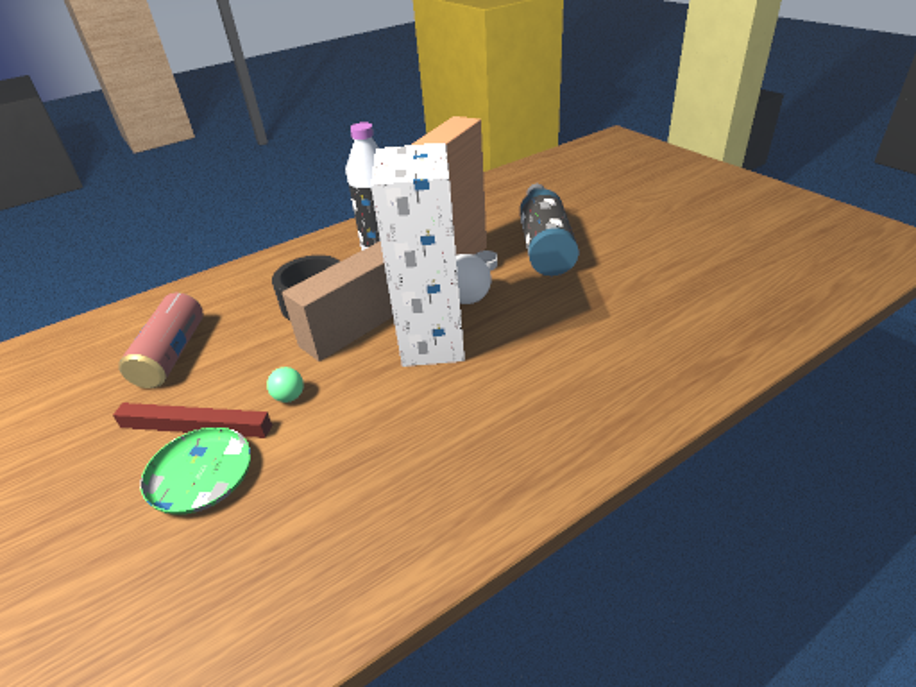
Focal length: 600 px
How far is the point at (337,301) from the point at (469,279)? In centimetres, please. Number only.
16.9
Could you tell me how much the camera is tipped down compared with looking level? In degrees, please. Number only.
39
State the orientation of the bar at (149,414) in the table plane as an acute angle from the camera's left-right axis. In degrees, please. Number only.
9
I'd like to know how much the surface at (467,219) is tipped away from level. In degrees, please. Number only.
90
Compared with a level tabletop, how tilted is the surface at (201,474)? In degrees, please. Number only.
0
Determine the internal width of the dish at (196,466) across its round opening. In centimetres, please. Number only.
10.4
